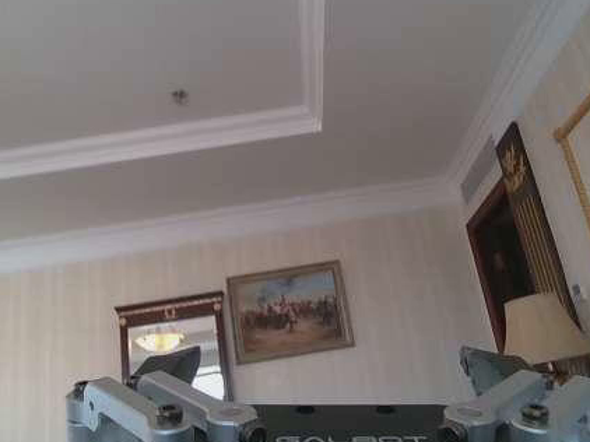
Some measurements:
For this photo, is the lamp at [543, 333] or the framed painting at [291, 311] closer to the camera?
the lamp

Does the framed painting at [291, 311] measure less than 2m from side to side? Reply YES or NO.
YES

